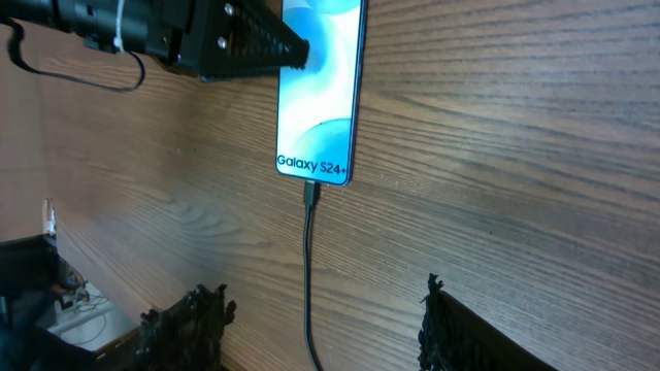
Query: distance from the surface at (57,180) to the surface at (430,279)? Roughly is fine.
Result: Approx. 80 centimeters
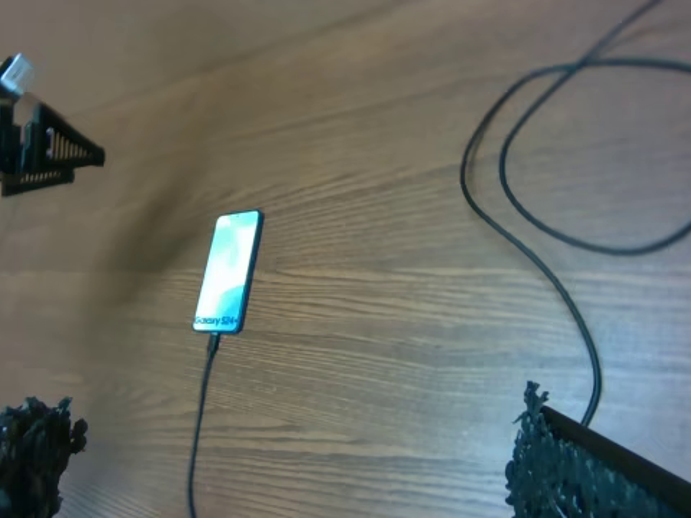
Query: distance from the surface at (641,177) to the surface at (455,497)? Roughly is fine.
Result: Approx. 30 centimeters
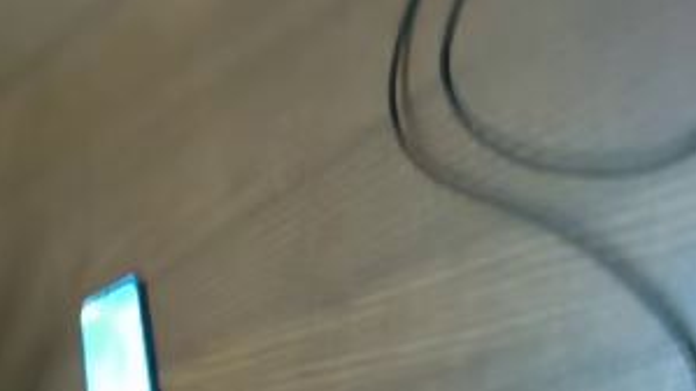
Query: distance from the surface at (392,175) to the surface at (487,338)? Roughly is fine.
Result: Approx. 12 centimeters
